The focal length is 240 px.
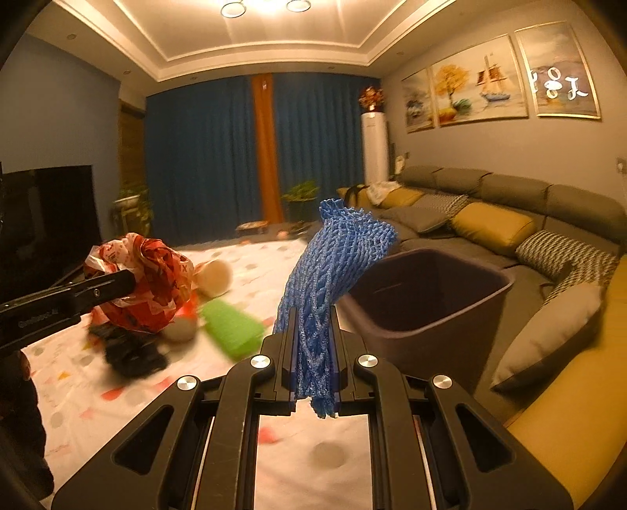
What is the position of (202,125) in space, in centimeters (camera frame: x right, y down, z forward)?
(-152.5, -181.9, 278.5)

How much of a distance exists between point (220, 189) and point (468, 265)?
329.3 cm

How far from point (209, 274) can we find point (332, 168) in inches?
126.24

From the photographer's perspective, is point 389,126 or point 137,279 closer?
point 137,279

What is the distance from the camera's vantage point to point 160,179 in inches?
112.44

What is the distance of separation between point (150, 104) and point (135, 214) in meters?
1.987

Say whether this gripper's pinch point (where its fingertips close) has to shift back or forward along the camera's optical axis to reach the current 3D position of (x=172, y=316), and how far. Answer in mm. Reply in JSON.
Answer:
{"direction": "forward", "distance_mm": 32}

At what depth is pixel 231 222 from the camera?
10.684ft

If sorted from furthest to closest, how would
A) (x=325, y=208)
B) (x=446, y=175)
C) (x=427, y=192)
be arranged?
(x=427, y=192), (x=446, y=175), (x=325, y=208)

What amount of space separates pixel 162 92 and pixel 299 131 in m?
2.242

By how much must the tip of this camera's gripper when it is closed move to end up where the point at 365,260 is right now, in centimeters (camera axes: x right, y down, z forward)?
(3.2, -3.4, 1.7)

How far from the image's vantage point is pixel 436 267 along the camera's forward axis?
1.365 ft

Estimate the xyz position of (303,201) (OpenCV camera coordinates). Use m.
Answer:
(-0.048, -0.334, 1.449)

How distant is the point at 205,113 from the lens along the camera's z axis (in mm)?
2740

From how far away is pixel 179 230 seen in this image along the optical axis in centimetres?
312.3

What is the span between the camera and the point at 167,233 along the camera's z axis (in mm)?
3090

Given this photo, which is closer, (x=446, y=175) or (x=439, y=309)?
(x=439, y=309)

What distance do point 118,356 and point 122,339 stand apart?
0.024 m

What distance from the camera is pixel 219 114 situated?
2791mm

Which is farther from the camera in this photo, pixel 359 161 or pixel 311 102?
pixel 359 161

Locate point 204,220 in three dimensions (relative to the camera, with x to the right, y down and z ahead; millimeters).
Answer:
(-1519, -499, 3165)

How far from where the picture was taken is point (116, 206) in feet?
5.948

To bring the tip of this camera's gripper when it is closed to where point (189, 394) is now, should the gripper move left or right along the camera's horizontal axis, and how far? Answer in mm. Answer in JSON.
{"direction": "left", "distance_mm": 39}

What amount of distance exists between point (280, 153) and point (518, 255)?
301.9 centimetres

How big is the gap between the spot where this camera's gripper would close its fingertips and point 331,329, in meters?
0.030

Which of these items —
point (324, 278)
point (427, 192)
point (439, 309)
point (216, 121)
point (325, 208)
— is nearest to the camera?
point (324, 278)

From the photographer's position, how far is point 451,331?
226mm
